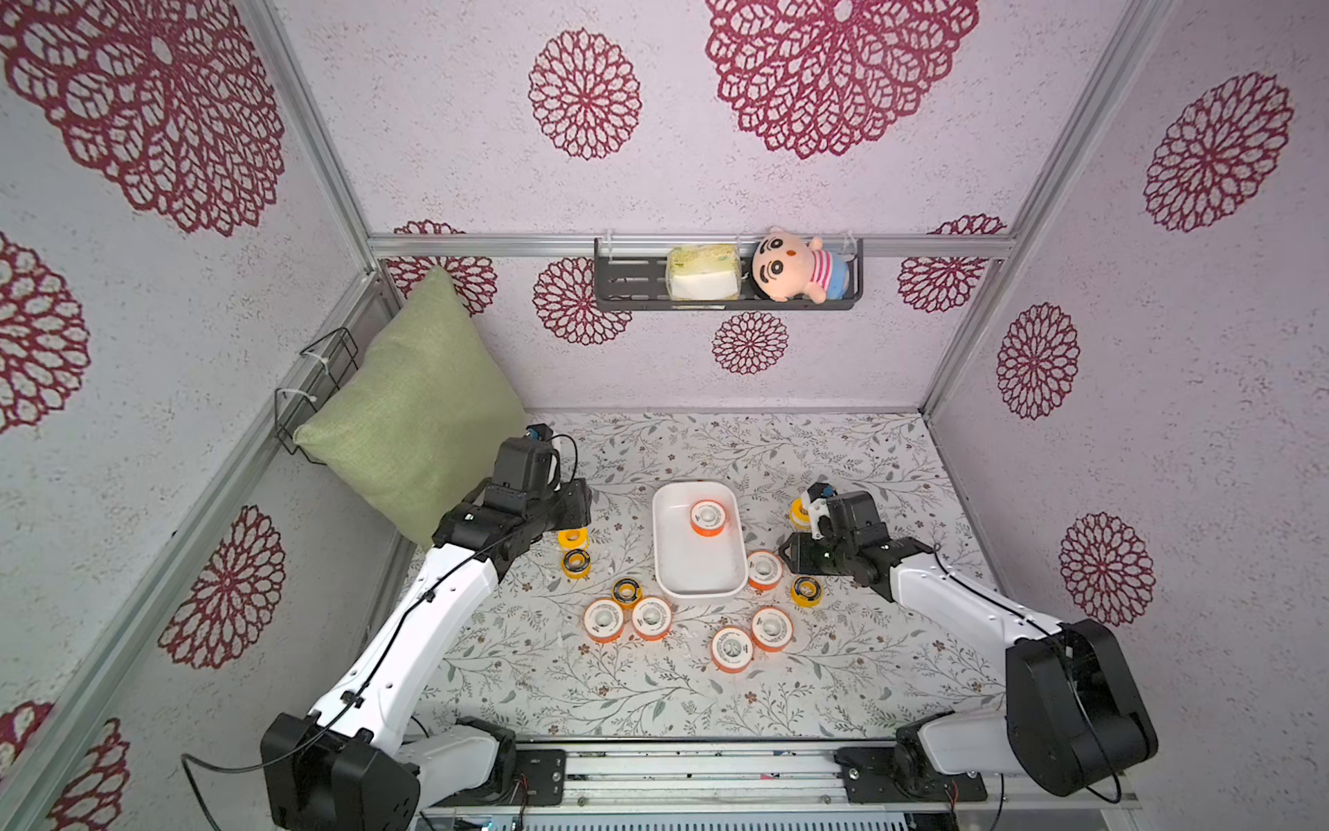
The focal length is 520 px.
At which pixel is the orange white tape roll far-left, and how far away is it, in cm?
(707, 517), 103.3 cm
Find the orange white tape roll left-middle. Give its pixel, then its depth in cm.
(602, 620), 90.4 cm
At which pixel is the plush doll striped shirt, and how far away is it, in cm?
(785, 266), 86.1 cm
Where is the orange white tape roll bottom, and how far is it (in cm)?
(732, 648), 87.8 cm
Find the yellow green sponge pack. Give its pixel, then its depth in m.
(693, 273), 0.920 m
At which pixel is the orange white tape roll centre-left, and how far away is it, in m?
(652, 617), 0.905 m
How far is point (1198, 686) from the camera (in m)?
0.656
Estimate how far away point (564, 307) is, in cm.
108.0
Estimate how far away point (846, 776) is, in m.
0.752
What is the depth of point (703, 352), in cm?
117.3
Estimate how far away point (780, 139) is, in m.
0.835
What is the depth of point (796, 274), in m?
0.864
